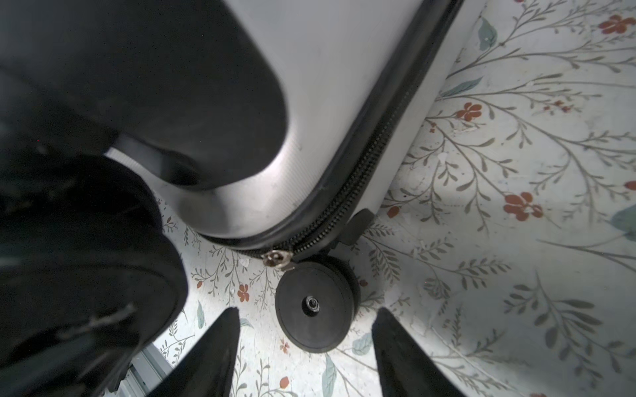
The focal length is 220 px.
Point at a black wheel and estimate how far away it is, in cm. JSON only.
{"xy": [316, 291], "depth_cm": 15.6}
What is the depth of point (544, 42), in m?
0.162
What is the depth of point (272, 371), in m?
0.205
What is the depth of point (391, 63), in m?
0.085
